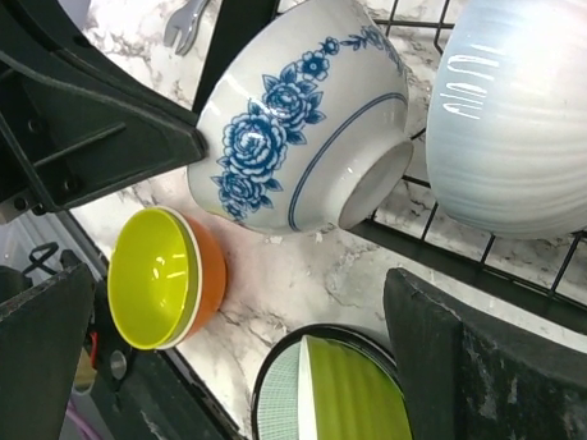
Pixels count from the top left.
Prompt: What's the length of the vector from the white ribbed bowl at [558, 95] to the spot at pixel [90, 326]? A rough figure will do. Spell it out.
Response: Fifty-three centimetres.

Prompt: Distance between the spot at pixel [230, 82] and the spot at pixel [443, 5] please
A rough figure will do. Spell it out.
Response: Twenty centimetres.

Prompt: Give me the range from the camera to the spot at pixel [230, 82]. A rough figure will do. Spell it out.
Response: Eighteen centimetres.

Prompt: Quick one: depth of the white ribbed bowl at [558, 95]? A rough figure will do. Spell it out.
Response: Eighteen centimetres.

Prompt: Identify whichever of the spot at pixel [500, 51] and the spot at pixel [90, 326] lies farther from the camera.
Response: The spot at pixel [90, 326].

